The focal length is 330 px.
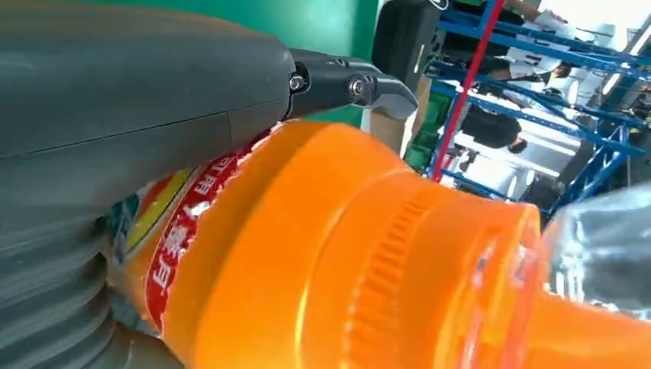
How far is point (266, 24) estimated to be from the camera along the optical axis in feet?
1.510

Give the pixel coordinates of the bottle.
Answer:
(346, 254)
